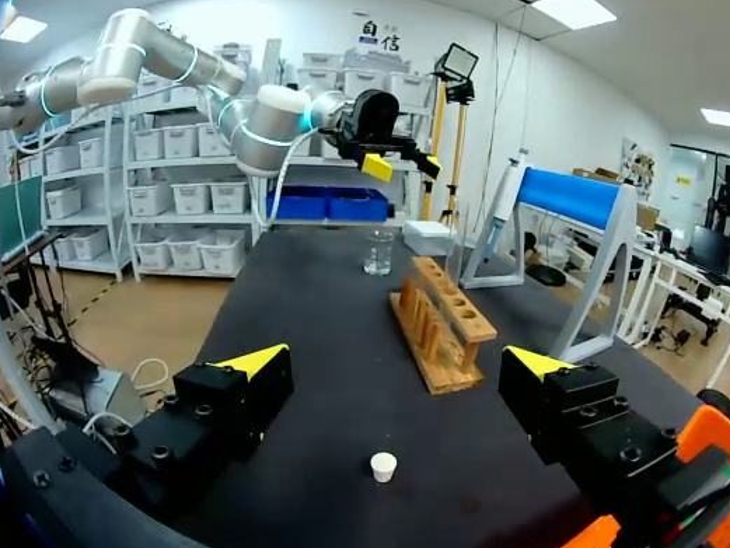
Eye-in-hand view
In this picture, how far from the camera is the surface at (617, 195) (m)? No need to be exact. about 0.28 m
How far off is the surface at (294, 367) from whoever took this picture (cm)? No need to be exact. about 36 cm
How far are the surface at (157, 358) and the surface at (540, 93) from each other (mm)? about 4004 mm
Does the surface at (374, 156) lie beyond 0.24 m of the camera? yes
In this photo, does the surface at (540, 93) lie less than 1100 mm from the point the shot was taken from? no
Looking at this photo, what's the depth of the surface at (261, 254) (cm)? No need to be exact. about 71 cm
